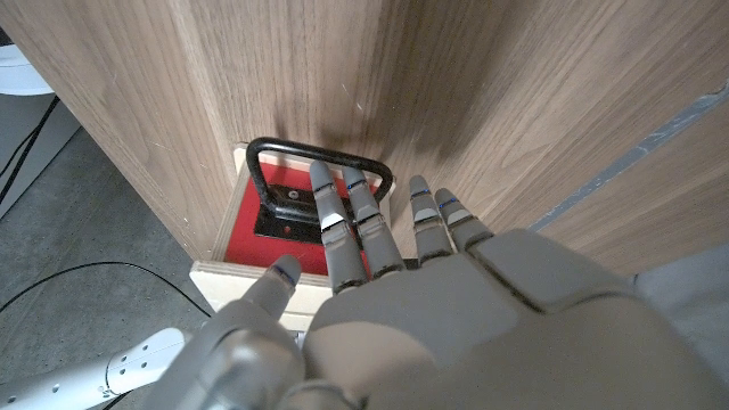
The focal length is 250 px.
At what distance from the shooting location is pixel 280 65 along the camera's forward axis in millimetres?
164

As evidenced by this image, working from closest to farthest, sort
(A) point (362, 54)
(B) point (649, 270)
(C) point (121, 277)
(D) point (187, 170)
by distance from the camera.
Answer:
(A) point (362, 54) → (D) point (187, 170) → (B) point (649, 270) → (C) point (121, 277)

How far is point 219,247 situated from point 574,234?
0.40 meters

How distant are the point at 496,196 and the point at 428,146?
105mm

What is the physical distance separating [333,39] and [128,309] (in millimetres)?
1023

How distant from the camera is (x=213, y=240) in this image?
0.36m

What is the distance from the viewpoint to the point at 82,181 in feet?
3.11

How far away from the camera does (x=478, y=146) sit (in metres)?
0.21

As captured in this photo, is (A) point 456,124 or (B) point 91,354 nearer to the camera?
(A) point 456,124

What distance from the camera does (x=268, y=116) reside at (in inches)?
7.66

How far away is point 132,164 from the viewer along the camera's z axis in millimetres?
240

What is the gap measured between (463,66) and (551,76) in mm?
60

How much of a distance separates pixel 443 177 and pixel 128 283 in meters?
1.04

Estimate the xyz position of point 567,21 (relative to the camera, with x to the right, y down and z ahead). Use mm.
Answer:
(117, -99, 142)

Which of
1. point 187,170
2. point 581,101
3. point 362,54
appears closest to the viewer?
point 362,54

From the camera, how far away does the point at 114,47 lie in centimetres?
15.8

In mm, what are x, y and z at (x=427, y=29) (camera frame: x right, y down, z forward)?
(40, -97, 147)

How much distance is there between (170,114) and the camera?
195 millimetres

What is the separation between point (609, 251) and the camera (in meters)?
0.36

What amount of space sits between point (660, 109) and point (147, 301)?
44.87 inches

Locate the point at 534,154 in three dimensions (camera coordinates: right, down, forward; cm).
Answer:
(15.2, -4.6, 21.9)

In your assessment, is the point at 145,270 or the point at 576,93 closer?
the point at 576,93

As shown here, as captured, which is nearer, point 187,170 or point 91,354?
point 187,170
